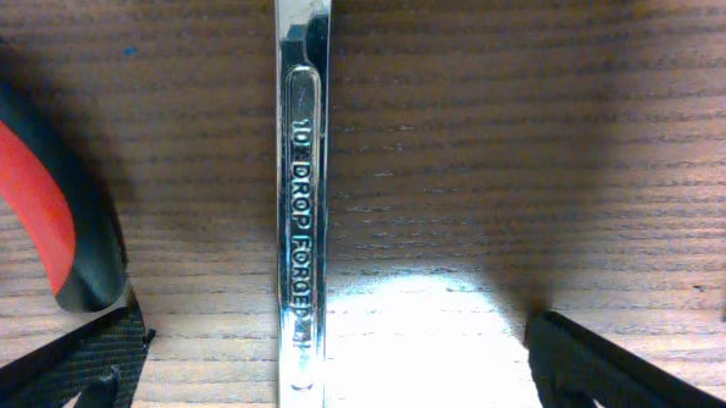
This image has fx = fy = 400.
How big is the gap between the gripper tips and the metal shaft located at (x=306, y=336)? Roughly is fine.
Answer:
Distance from the claw tips to the metal shaft located at (x=306, y=336) is estimated at 0.01m.
